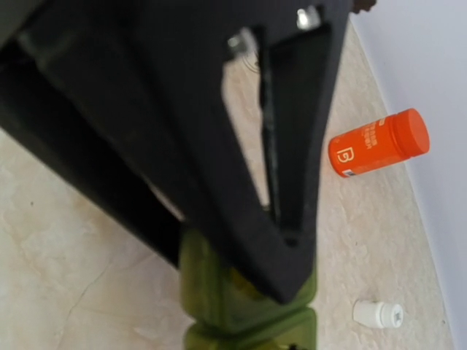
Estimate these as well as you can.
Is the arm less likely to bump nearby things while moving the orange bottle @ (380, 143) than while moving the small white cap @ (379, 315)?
no
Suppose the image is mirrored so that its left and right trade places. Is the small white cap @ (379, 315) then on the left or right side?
left
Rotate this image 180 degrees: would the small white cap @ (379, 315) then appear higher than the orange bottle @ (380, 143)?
yes
